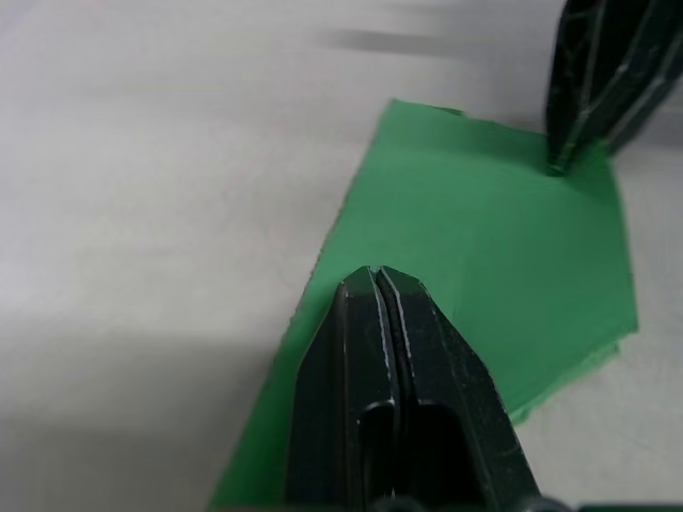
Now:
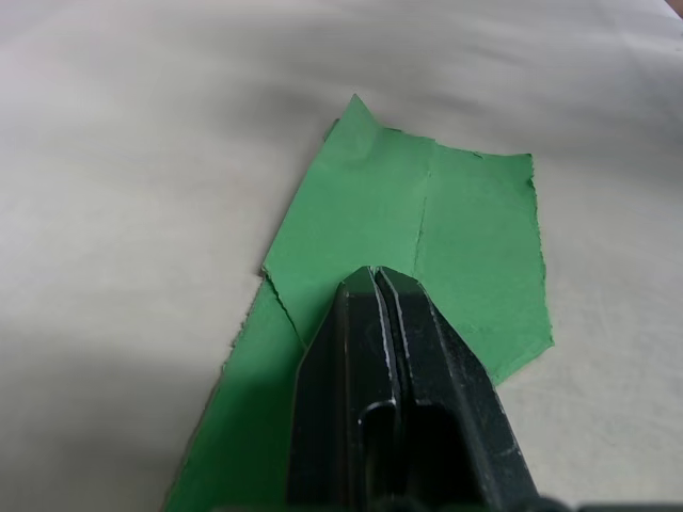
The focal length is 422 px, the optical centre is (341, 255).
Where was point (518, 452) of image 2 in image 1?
on the gripper
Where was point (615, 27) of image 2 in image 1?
out of view
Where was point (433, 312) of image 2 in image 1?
on the gripper
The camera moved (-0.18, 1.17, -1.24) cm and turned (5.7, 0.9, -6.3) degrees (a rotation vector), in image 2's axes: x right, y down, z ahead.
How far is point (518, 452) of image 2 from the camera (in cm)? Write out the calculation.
Same point in image 1: it moves with the camera, so can't triangulate
Depth by eye: about 5.6 cm
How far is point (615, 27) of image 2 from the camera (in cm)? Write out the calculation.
Same point in image 1: out of view, so can't triangulate
Depth by eye: about 24.2 cm
